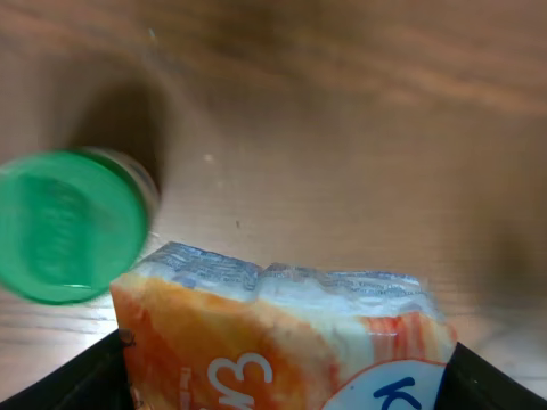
What's the distance from my viewpoint to the point at (122, 141)?
0.226 m
What's the camera's distance to the point at (279, 345)?
0.063 m
Find the depth of the point at (394, 269).
0.284 m
Is the point at (540, 162) in front of the point at (19, 375), as seen from the camera? Answer yes or no.
No
Camera distance of the point at (473, 181)?
0.284 m
